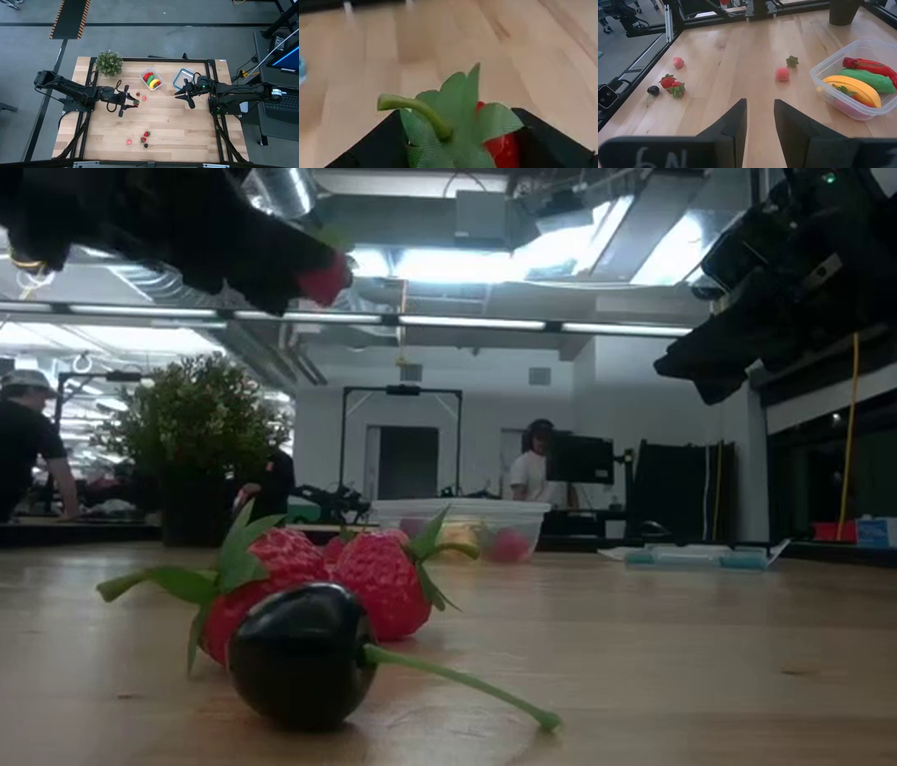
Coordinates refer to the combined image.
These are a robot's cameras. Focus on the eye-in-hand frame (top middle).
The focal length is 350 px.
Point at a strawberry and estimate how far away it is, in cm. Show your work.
Pixel: (470, 159)
Opposite edges: (408, 162), (517, 117)
Size in the image = √((517 - 408)² + (162 - 117)²) = 118 px
Physical size ≈ 3.1 cm
Distance from the camera = focal length × physical size / size in the image = 350 × 3.1 / 118 = 9.2 cm
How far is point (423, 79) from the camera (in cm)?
43.3
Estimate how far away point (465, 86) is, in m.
0.098
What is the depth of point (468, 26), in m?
0.525
